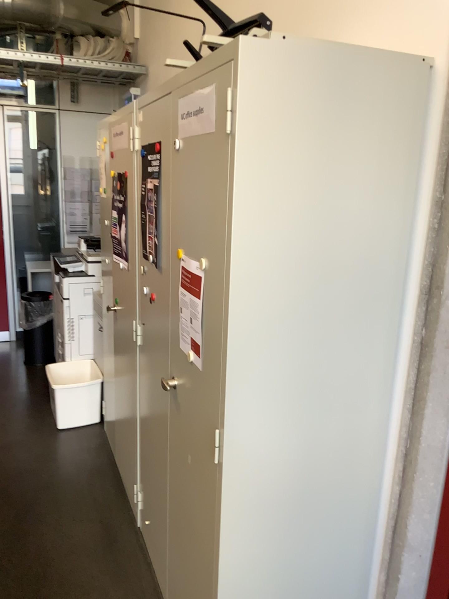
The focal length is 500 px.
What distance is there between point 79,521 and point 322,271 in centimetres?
184

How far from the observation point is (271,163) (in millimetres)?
1105

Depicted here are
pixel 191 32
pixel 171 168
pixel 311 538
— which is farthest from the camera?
pixel 191 32

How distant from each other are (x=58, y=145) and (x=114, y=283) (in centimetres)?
266

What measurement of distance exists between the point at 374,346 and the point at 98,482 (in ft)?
6.25

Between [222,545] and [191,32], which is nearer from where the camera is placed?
[222,545]

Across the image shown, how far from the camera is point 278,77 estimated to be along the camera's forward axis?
3.50 feet

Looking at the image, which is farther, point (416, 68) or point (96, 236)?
point (96, 236)

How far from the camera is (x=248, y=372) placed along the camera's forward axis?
121 centimetres

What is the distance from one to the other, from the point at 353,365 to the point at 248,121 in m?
0.68

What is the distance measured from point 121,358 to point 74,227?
275cm

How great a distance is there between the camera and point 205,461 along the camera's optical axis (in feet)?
4.50

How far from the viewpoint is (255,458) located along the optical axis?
1.27 metres

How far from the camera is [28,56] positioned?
3.40 metres

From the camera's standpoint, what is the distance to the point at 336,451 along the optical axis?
1.37m

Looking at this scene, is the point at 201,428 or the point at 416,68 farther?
the point at 201,428

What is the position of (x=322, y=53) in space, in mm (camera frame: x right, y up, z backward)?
(218, 526, -1095)

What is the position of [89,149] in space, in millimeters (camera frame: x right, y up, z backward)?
(-1284, 1364, -4742)

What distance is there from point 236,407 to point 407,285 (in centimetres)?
57

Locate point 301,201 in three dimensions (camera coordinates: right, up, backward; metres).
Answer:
(0.18, 0.21, -1.15)

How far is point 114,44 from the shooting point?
3.74 m

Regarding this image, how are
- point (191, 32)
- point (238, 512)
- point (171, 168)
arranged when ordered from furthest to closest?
1. point (191, 32)
2. point (171, 168)
3. point (238, 512)

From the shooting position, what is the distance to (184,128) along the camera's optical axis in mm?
1381
